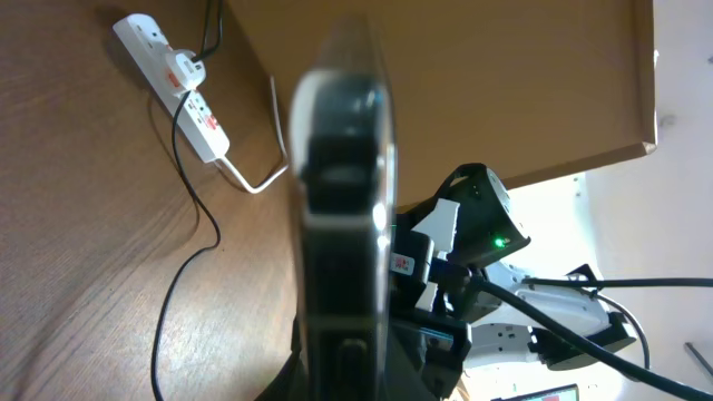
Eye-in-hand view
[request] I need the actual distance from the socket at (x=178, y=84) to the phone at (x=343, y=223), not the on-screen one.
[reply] Just about 49.6 cm.
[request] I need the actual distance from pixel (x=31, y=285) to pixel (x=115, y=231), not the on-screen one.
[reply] Just about 9.1 cm.
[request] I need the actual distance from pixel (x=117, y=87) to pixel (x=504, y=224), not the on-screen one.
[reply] Just about 45.1 cm.
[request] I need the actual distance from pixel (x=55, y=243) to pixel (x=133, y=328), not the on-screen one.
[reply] Just about 10.5 cm.
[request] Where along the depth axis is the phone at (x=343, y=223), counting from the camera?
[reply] Around 5.1 cm.
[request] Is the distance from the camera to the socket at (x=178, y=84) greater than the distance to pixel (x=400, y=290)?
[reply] Yes.
